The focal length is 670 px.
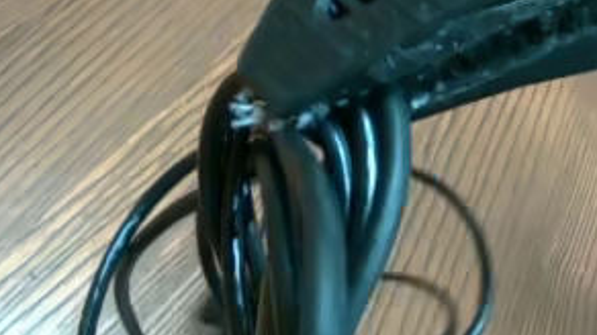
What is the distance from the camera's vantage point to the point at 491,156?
20.49 inches

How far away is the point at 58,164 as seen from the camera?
0.41 meters

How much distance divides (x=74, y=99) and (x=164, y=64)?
72mm

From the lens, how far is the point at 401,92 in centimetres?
9.6

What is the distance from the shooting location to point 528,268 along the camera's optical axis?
1.530ft

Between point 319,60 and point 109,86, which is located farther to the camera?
point 109,86

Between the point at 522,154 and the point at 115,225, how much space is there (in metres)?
0.32

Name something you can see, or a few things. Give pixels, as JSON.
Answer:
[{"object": "cords", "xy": [313, 231]}]

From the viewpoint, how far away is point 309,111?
0.10m

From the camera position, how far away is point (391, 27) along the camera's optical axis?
3.51 inches

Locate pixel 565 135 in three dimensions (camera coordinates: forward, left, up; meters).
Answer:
(0.558, -0.225, 0.027)

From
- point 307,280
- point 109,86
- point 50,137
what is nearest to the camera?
point 307,280

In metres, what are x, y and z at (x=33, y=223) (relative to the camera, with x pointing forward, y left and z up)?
(0.386, 0.153, -0.032)

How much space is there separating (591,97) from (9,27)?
0.49m

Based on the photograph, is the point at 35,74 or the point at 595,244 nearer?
the point at 35,74

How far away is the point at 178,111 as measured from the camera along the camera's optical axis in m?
0.46

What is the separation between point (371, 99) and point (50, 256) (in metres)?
0.33

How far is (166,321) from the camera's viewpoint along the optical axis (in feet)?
1.23
